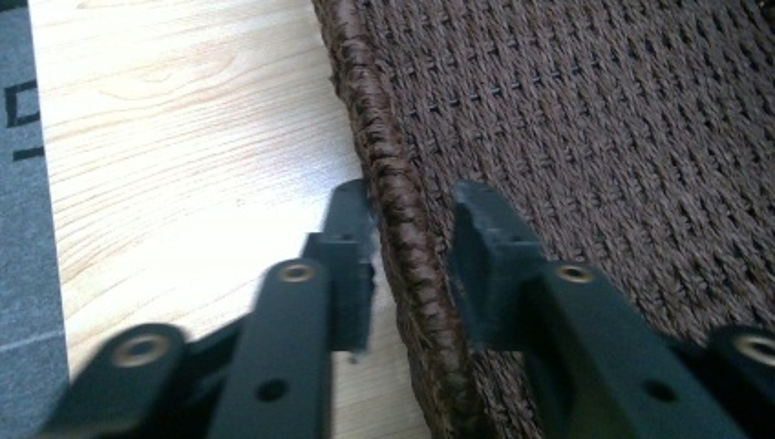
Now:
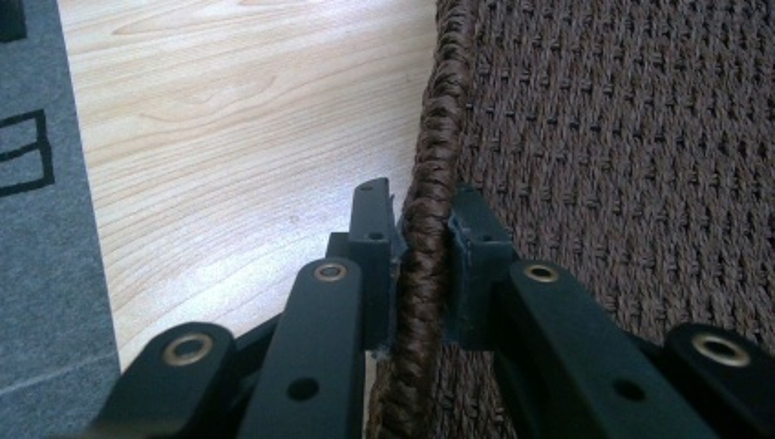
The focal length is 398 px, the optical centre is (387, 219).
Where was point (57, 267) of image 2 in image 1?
hidden
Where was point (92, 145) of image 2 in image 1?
[51, 121]
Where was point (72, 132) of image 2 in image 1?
hidden
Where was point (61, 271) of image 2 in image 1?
hidden
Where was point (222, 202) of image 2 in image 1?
[172, 182]
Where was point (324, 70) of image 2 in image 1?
[283, 51]
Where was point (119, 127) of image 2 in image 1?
[78, 103]
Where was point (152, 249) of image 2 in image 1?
[103, 226]
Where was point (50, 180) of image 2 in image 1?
hidden
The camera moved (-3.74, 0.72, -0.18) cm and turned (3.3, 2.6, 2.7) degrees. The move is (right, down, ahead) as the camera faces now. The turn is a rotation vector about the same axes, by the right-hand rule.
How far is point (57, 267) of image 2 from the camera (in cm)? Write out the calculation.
Match in image 1: hidden, so can't triangulate
Depth by eye ≈ 79.5 cm
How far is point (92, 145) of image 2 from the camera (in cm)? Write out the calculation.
Match in image 1: (51, 121)
Lens distortion: small
Without the rotation = (51, 121) rotated by (-3.3, -2.6, -2.7) degrees = (19, 158)
Disparity in x = 19 - 92 = -73 px
Pixels from centre = 19 - 387 = -368 px
Depth = (focal length · move right - pixels from centre · move ahead) / disparity = (398 · (-3.74) - (-368) · (-0.18)) / (-73) = (-1488.52 - 66.24) / (-73) = -1554.76 / (-73) = 21.3 cm
